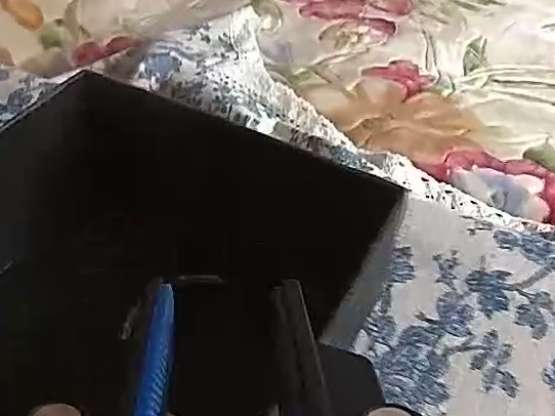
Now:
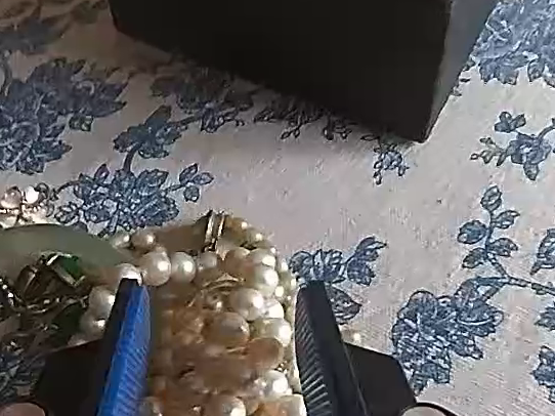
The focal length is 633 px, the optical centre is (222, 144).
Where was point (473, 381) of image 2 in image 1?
out of view
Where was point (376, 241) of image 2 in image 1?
out of view
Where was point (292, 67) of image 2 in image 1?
out of view
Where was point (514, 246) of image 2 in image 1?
out of view
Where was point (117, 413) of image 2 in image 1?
on the gripper
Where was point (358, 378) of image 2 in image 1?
on the gripper
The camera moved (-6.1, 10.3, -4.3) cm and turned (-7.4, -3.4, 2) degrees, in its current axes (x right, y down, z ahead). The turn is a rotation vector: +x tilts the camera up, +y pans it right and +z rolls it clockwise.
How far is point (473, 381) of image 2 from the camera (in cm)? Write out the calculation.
Same point in image 1: out of view, so can't triangulate
Estimated depth ~ 13.6 cm
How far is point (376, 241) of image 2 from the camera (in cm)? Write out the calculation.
Same point in image 1: out of view, so can't triangulate
Estimated depth ~ 16.8 cm
